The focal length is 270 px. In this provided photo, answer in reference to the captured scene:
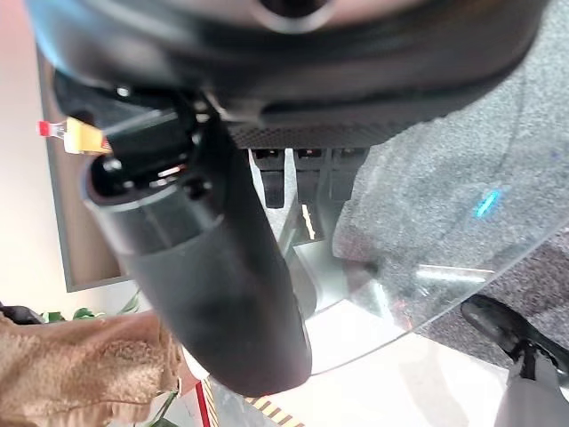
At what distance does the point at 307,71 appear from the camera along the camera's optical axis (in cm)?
5.0

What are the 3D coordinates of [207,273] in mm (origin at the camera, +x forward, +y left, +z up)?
(70, 20, -14)

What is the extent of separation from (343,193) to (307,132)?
0.215ft

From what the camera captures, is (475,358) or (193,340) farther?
(475,358)

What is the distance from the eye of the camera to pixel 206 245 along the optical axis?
0.218 ft

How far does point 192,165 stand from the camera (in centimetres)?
5.9

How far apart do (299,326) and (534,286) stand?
2.047ft

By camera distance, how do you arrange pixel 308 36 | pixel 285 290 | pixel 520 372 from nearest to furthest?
pixel 308 36
pixel 285 290
pixel 520 372

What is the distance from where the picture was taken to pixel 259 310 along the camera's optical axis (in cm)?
8.2

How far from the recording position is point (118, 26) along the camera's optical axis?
0.043 metres

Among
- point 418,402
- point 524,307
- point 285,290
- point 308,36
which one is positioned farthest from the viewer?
point 418,402

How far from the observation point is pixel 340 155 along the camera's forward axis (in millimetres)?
111

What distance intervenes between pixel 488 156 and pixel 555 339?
360 millimetres

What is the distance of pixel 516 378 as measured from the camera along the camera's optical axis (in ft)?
1.265

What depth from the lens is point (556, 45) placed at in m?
0.421

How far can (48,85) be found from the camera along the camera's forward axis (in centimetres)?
135.5

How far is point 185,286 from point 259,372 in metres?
0.044

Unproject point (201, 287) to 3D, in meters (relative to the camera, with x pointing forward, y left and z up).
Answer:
(0.072, 0.022, -0.018)

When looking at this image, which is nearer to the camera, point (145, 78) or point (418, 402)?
point (145, 78)

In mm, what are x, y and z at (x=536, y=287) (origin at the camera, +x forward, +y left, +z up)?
(499, -479, -126)

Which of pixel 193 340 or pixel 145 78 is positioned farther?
pixel 193 340

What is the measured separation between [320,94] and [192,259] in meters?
0.048
